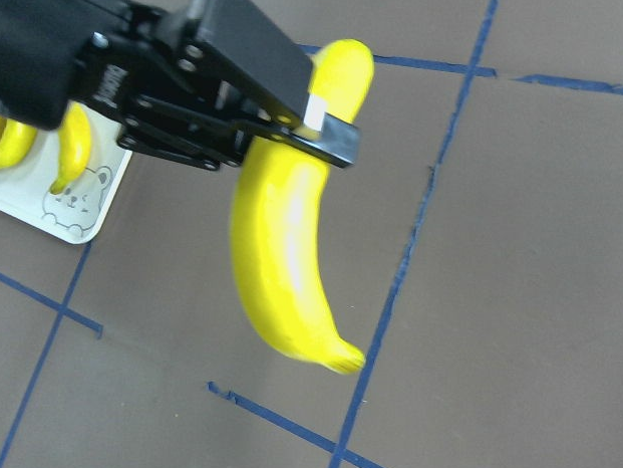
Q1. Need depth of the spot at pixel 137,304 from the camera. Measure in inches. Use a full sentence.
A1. Along the camera's viewing axis, the spot at pixel 137,304 is 22.0 in out.

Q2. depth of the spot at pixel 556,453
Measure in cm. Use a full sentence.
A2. From the viewpoint of this photo, the spot at pixel 556,453 is 37.5 cm away.

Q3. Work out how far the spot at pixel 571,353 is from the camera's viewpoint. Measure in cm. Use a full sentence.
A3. The z-distance from the camera to the spot at pixel 571,353 is 38.6 cm.

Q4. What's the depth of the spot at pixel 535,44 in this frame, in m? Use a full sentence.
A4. The estimated depth of the spot at pixel 535,44 from the camera is 0.452 m.

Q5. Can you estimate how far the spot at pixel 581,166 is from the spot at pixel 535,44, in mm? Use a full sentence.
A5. The segment joining the spot at pixel 535,44 and the spot at pixel 581,166 has a length of 133 mm.

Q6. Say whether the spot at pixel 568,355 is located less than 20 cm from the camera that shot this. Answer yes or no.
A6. no

